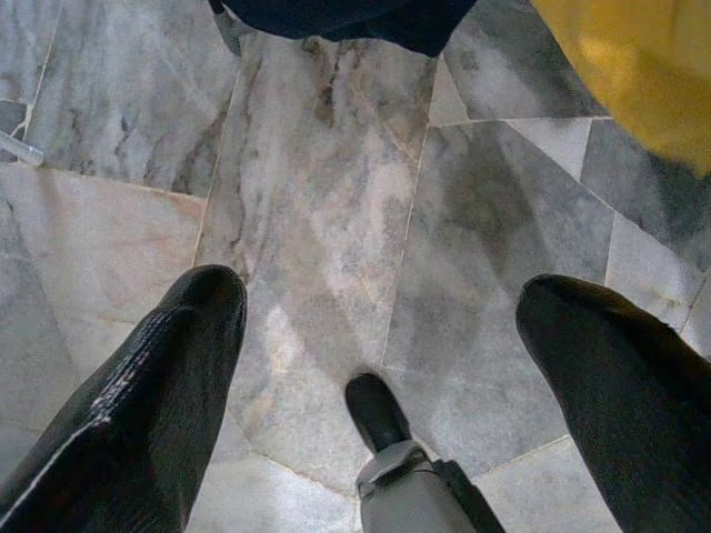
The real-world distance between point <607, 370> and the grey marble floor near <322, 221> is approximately 62.4 cm.
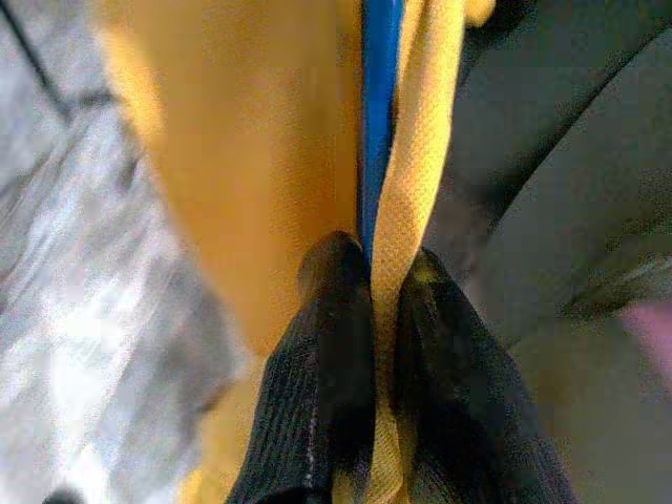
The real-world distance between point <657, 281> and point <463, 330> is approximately 30.8 cm.
